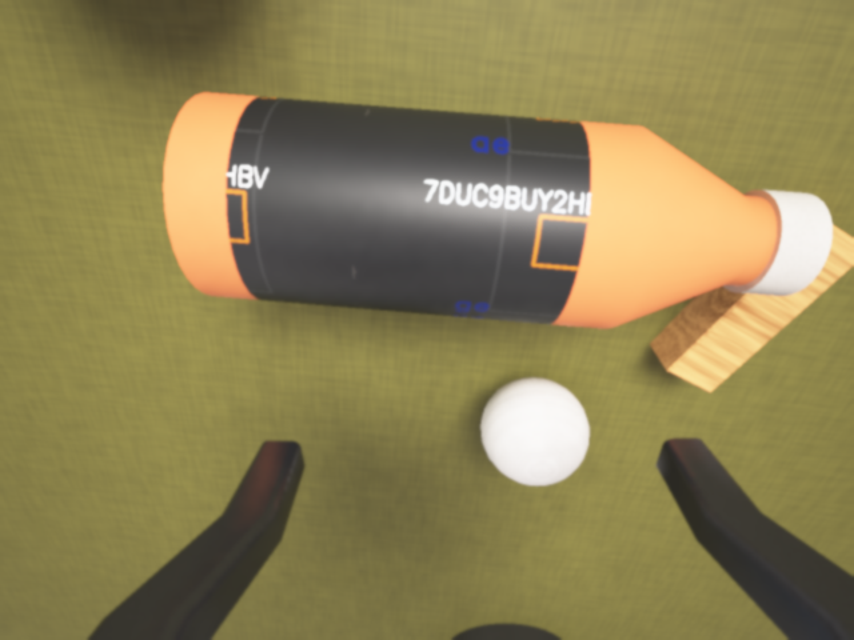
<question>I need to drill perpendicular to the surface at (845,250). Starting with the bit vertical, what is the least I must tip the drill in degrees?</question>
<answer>0 deg</answer>
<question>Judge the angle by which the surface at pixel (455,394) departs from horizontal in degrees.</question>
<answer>0 deg</answer>
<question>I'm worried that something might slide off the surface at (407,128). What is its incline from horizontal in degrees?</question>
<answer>64 deg</answer>
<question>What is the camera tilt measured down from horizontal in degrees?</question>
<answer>59 deg</answer>
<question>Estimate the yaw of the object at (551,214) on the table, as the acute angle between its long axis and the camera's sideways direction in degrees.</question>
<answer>4 deg</answer>
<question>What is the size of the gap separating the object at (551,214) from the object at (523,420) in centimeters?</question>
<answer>4 centimeters</answer>
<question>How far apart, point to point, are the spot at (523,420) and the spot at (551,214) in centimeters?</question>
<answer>9 centimeters</answer>
